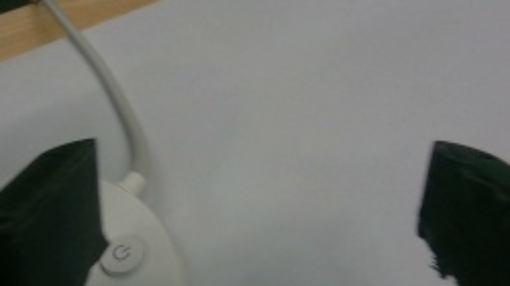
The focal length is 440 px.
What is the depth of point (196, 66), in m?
0.27
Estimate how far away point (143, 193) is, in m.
0.21
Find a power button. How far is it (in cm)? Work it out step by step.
Pixel: (123, 256)
Opposite edges: (123, 235), (123, 274)
Apparent span = 274 - 235 = 39 px
Real span: about 1.4 cm
Depth = focal length * real span / apparent span = 440 * 1.4 / 39 = 15.8 cm
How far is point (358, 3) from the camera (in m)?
0.32
